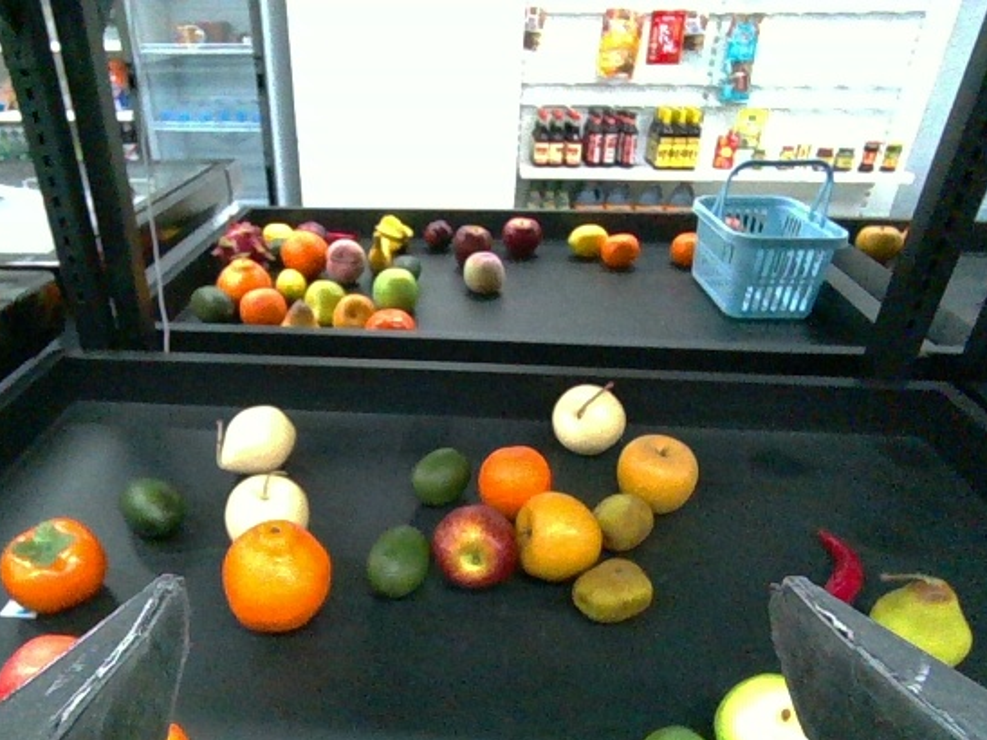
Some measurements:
Which wording, closer to or farther from, turns 'the red apple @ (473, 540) is ___ the lens than the lemon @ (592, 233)' into a correct statement?
Answer:
closer to
Suppose a calibration error shifted a marker from the red apple to the red chilli. In which direction is the shift, right or left?
Answer:
right
Suppose a lens blur is added that grows stronger with distance from the camera. Which of the red chilli or the lemon would be less blurred?
Answer:
the red chilli
Suppose a toy car drives from the red chilli straight to the photo's right side. Does it have to cross the middle of the photo?
Answer:
no
